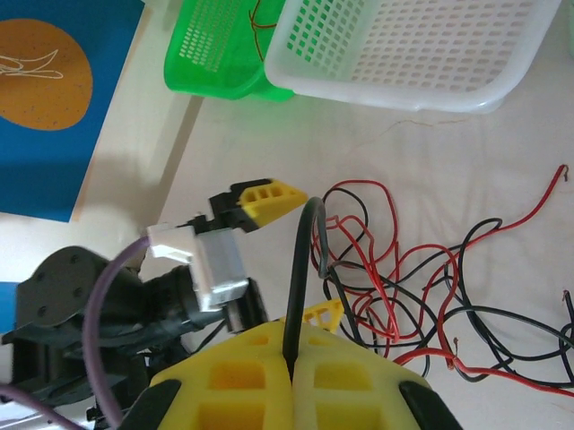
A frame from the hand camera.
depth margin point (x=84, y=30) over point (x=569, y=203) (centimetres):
27.6
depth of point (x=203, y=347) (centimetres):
53.0
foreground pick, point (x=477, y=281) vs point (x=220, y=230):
point (x=220, y=230)
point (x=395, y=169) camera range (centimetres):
38.6
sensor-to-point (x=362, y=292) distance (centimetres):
38.3
